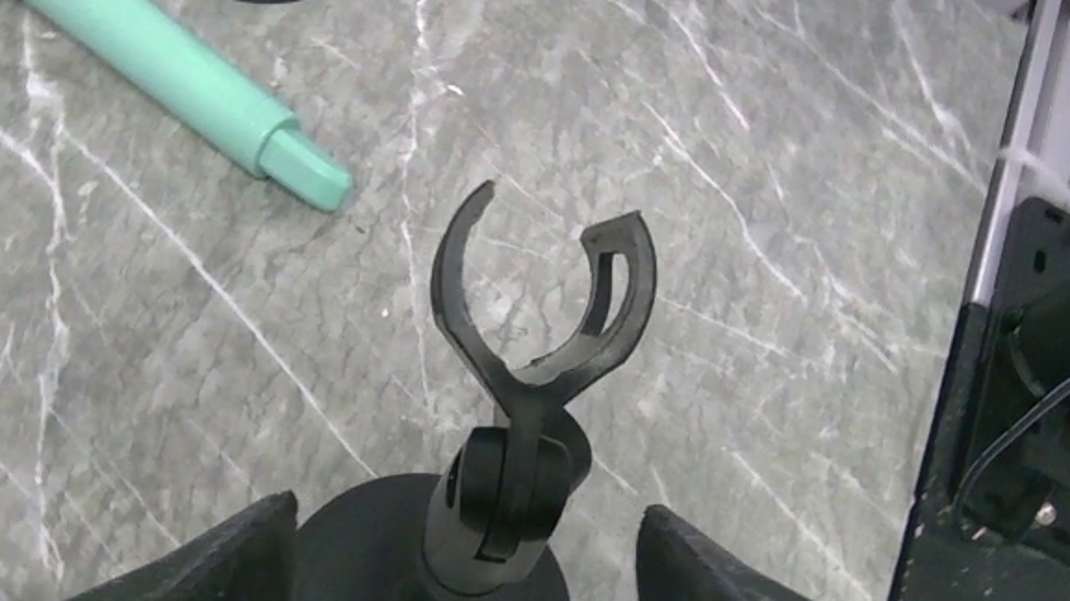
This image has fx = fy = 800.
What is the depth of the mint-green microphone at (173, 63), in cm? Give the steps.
True span ≈ 3.1 cm
Edges: (151, 95), (193, 36)
Apparent span = √((193 - 151)² + (95 - 36)²) = 72 px
Distance = focal length × true span / apparent span = 800 × 3.1 / 72 = 34.4 cm
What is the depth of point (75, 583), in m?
0.286
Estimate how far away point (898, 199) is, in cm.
42.9
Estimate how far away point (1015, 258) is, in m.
0.417
